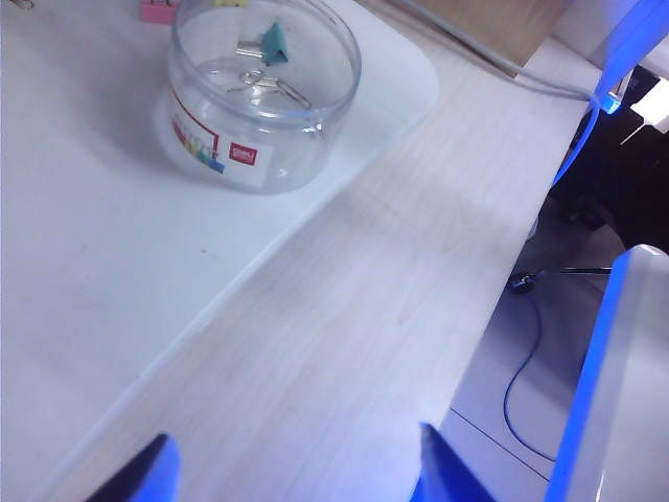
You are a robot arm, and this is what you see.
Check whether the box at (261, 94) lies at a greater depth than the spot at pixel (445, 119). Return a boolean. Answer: false
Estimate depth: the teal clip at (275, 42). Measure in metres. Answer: Somewhere near 0.322 m.
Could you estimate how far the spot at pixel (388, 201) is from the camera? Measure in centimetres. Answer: Looks like 38.3 cm.
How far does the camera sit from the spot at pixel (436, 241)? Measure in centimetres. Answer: Looks like 38.0 cm.
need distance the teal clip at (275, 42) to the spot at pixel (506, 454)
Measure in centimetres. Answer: It comes to 115.6 cm.
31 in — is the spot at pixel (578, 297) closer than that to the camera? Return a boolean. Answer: false
